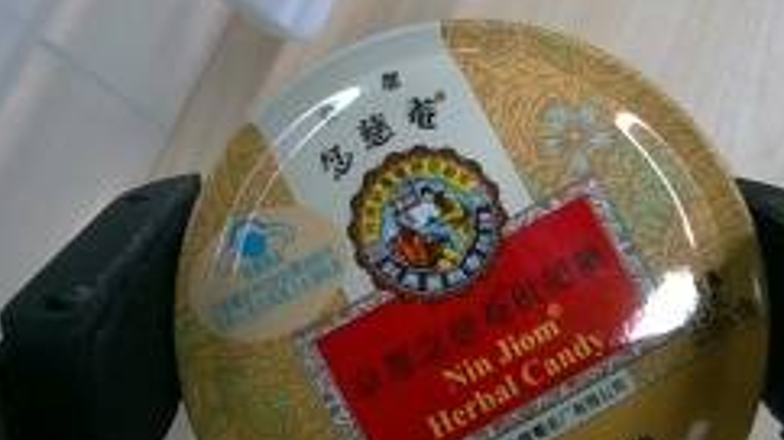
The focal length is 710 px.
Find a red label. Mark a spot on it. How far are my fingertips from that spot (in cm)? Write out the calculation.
Where the fingertips would meet: pixel (455, 221), depth ≈ 11.4 cm
Red label: pixel (445, 363), depth ≈ 7.6 cm
Ahead = object depth − fingertip depth = 7.6 − 11.4 = -3.8 cm
Right of the fingertips ≈ -0.4 cm
Down from the fingertips ≈ 1.3 cm
Total distance = √(ahead² + right² + down²) = √((-3.8)² + (-0.4)² + 1.3²) = 4.0 cm
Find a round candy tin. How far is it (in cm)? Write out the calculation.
Location: (474, 308)
Opposite edges: (179, 292), (762, 292)
Apparent span = 762 − 179 = 583 px
Physical span ≈ 6.5 cm
Depth = focal length × physical span / apparent span = 710 × 6.5 / 583 = 7.9 cm
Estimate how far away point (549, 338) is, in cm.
7.6
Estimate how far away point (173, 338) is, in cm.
8.5
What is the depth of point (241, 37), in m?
0.22
